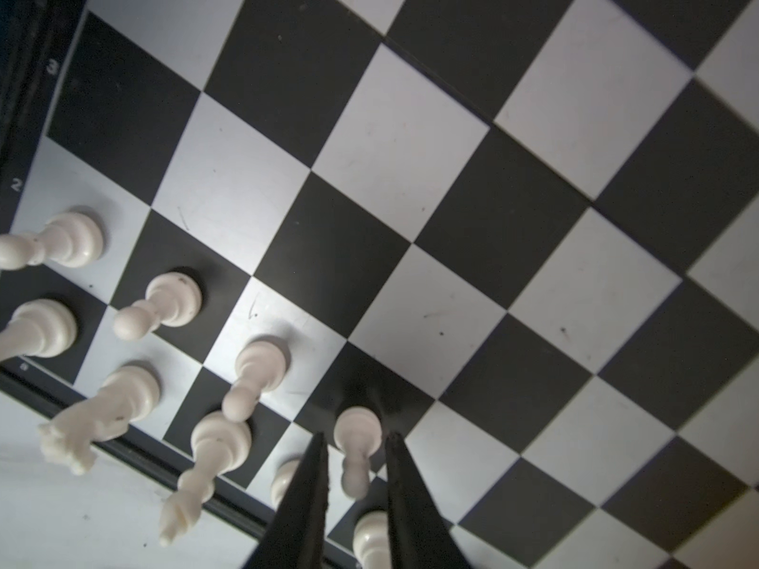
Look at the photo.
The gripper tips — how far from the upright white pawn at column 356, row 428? ~0.008 metres
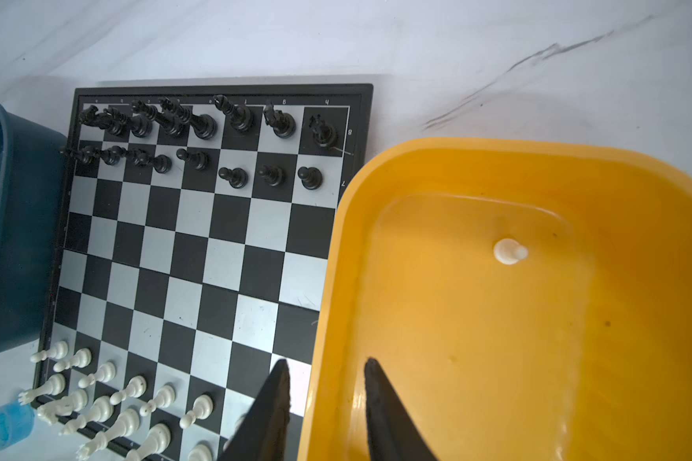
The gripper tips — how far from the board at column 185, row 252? ~0.181 metres
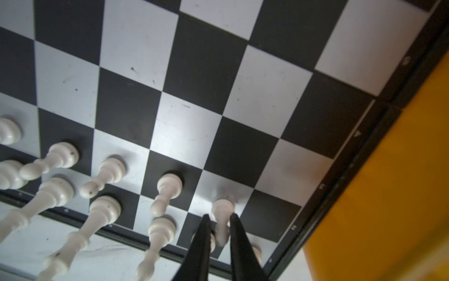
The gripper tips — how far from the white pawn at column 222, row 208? ~0.008 metres
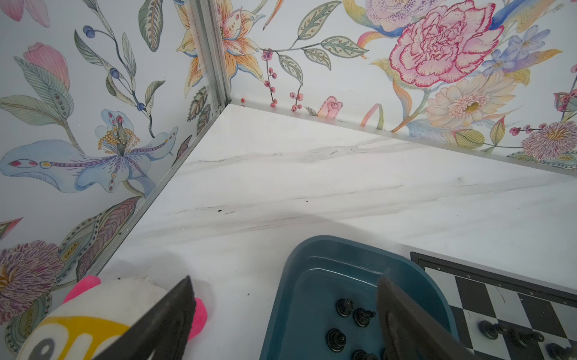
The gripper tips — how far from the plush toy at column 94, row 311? ~0.185 metres
